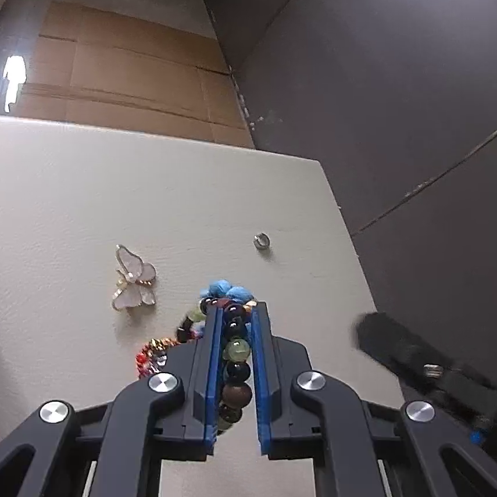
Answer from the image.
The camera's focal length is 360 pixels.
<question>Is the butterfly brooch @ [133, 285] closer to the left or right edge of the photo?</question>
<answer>left</answer>
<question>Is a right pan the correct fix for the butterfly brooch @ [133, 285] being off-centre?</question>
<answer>no</answer>
